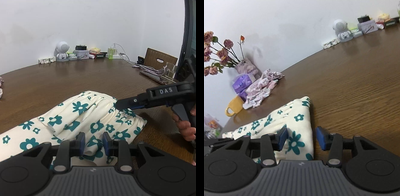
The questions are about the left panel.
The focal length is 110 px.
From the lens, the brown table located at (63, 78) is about 40.0 cm away.
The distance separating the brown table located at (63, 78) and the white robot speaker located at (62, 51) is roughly 34.7 cm.
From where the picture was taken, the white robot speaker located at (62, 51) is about 64.5 cm away.
